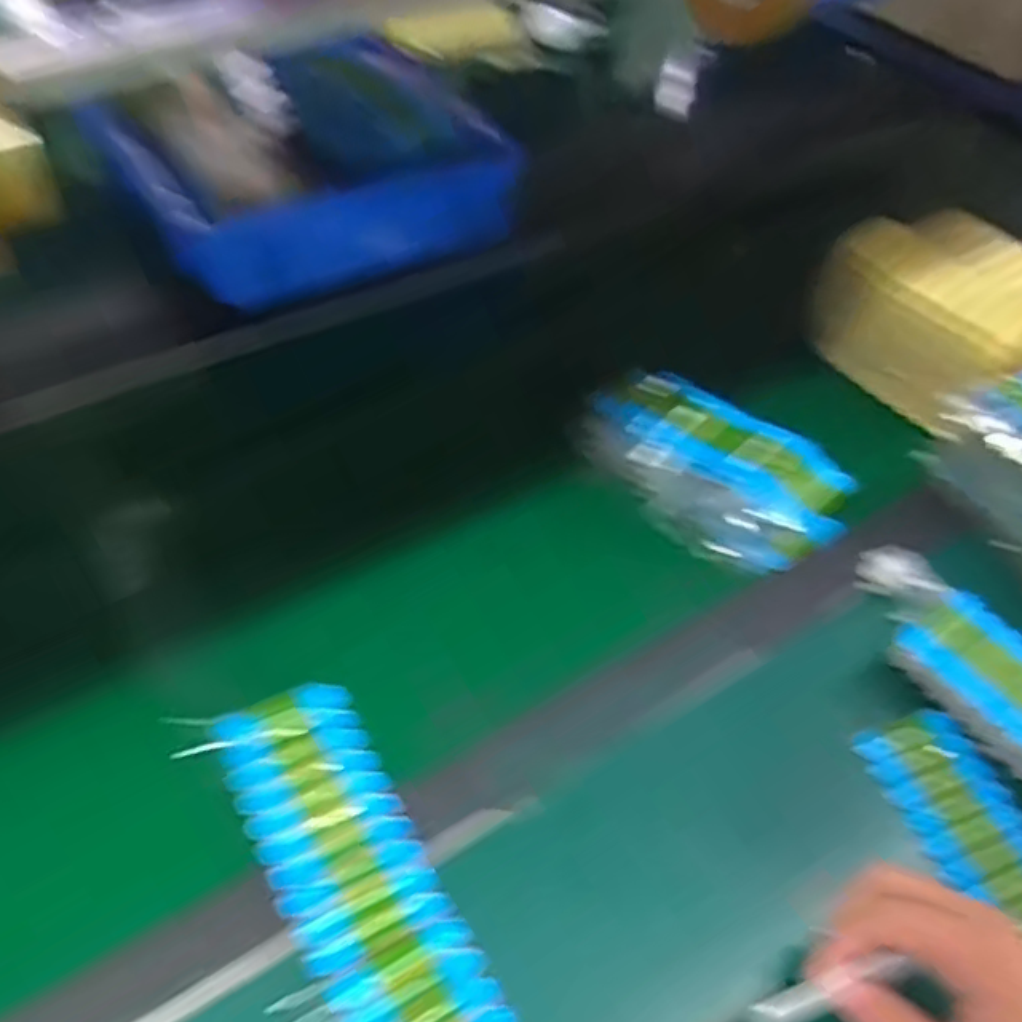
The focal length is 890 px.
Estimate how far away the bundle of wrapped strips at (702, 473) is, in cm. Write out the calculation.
Opposite edges: (584, 416), (837, 537)
Actual size ≈ 19.9 cm
Size in pixels = √((837 - 584)² + (537 - 416)²) = 280 px
Distance from the camera = focal length · actual size / size in pixels = 890 · 19.9 / 280 = 63.3 cm
